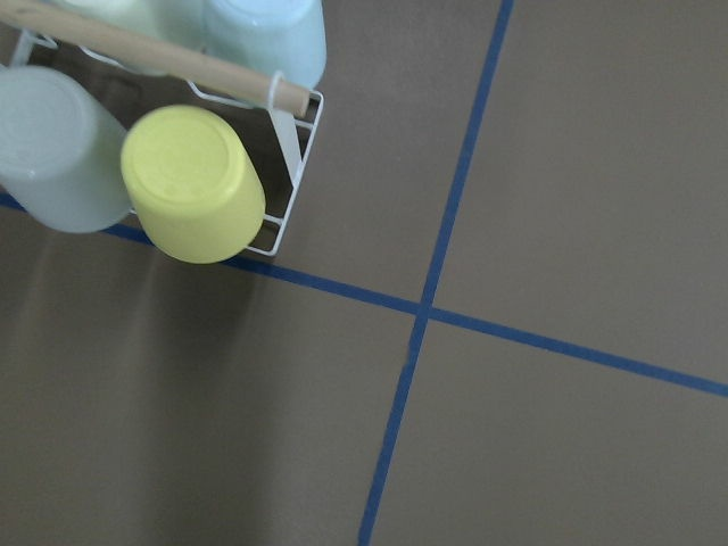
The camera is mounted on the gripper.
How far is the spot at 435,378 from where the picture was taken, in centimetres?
~41.0 cm
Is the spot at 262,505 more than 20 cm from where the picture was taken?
yes
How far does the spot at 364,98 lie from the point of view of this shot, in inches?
~16.4 in
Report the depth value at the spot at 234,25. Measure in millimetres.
~288 mm
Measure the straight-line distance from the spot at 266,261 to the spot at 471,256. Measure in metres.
~0.160 m
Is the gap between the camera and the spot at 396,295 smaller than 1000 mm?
yes
